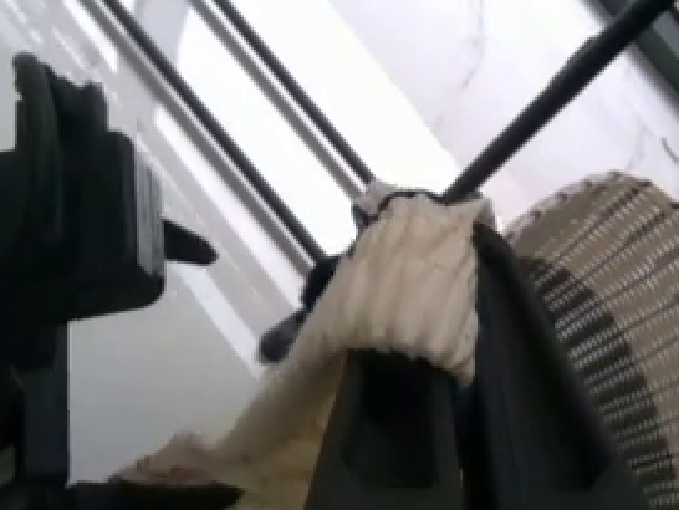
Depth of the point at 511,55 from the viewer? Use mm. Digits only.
1319

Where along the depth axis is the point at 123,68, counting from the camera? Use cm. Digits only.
108

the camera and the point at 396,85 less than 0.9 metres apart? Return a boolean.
false

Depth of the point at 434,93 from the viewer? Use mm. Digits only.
1242

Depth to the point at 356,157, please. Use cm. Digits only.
115

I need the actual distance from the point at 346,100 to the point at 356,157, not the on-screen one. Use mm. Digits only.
99

